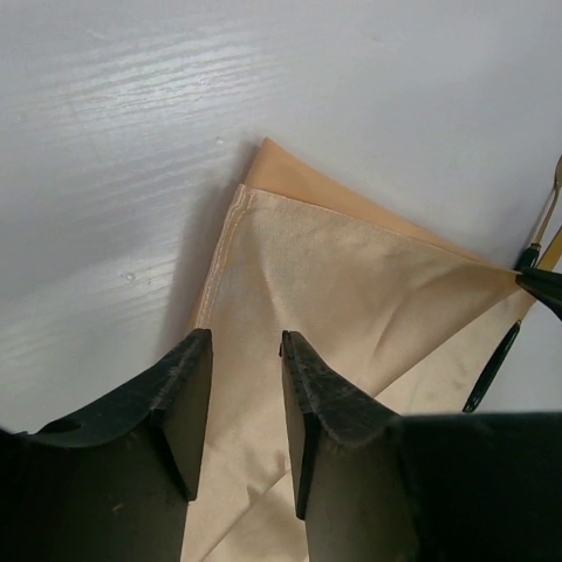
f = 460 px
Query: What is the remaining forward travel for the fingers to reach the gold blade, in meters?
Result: ~0.165 m
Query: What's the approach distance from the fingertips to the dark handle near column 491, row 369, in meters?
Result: ~0.093 m
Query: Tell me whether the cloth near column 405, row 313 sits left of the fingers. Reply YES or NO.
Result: NO
